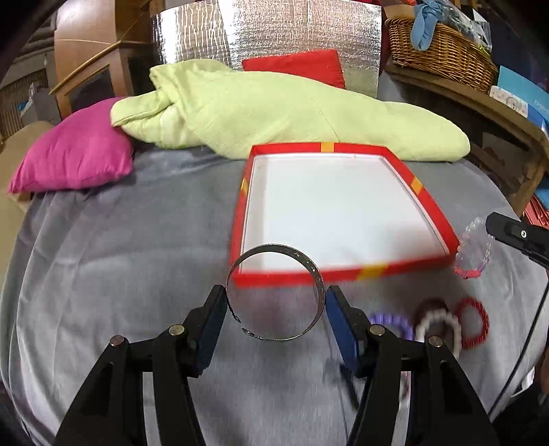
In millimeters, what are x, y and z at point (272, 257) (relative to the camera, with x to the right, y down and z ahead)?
(-2, 24, 227)

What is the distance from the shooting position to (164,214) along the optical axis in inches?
11.76

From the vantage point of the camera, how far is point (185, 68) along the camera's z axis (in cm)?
32.8

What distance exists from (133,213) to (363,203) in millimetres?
376

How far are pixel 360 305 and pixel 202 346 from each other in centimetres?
15.8

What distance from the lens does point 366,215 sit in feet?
0.847

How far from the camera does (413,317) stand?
16.3cm

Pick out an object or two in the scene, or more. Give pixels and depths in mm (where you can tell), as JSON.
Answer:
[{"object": "green pillow", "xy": [292, 109], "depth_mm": 334}, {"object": "open silver bangle", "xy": [276, 292]}, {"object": "white bead bracelet", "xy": [439, 325]}, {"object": "red box", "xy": [343, 274], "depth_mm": 189}, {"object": "purple bead bracelet", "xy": [394, 324]}, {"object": "magenta cushion", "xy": [75, 158]}]

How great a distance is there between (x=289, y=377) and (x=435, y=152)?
527 millimetres

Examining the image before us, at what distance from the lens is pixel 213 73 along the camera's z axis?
34.1 cm

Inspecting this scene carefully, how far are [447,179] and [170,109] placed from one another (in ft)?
1.974

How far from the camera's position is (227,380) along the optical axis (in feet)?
0.469

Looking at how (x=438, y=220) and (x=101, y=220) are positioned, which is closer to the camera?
(x=438, y=220)

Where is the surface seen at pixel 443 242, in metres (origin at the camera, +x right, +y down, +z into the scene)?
(0.223, 0.009, 0.211)

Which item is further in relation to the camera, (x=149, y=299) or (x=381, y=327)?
(x=149, y=299)

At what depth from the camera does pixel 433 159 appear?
1.238 ft

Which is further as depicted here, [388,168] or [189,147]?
[189,147]

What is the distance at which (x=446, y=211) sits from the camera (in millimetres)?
266
